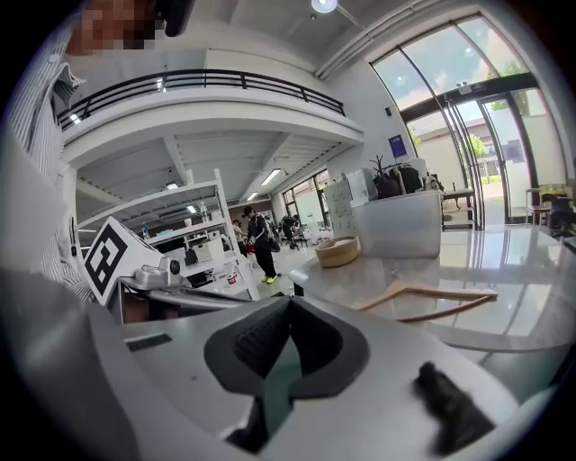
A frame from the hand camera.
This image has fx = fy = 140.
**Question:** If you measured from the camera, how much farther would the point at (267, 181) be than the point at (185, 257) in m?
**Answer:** Close to 2.68 metres.

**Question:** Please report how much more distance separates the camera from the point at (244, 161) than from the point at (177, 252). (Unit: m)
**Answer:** Looks like 1.70 metres.

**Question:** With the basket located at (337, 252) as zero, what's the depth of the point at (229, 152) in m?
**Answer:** The point at (229, 152) sits 1.99 metres further back.

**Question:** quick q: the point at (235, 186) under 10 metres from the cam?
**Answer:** Yes.

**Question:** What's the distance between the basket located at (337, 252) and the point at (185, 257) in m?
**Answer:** About 1.83 metres, straight-line.

